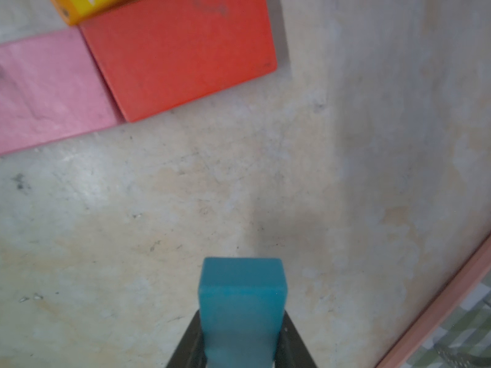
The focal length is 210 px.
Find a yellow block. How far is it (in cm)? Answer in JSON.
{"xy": [73, 13], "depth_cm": 6.3}
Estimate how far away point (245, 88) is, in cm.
9.1
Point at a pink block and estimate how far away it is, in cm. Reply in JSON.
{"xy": [32, 96], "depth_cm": 7.1}
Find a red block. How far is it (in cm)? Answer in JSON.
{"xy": [173, 50], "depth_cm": 7.2}
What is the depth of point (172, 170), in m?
0.10
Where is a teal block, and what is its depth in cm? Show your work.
Pixel: (243, 285)
Edge pixels: (199, 312), (283, 312)
Apparent size = 283 − 199 = 84 px
Physical size ≈ 3.0 cm
Distance = focal length × physical size ÷ apparent size = 210 × 3.0 ÷ 84 = 7.5 cm
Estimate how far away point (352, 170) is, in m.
0.12
